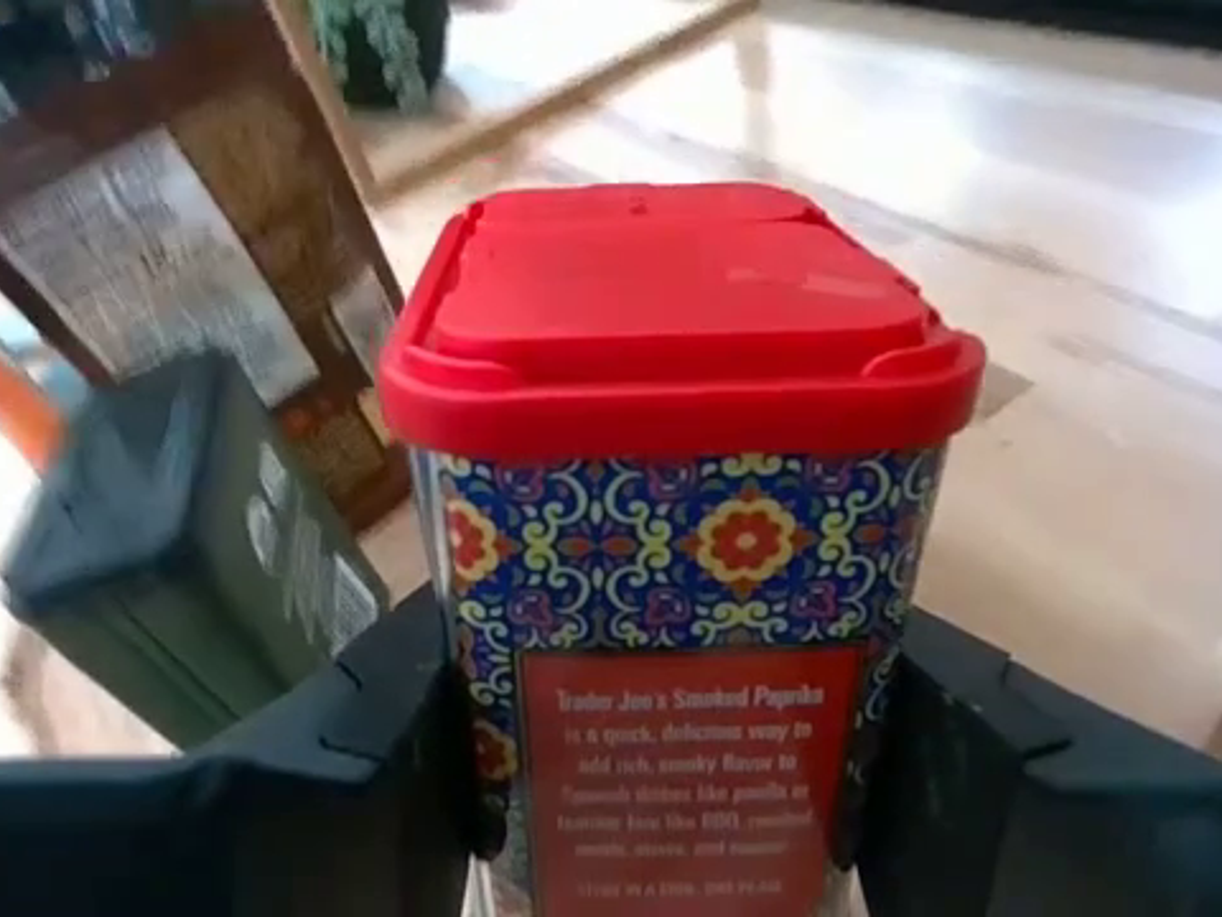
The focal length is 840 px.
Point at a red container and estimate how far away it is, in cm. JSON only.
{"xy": [683, 383], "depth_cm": 5.8}
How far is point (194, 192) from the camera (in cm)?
17.9
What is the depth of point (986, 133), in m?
0.31
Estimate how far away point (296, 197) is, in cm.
19.2
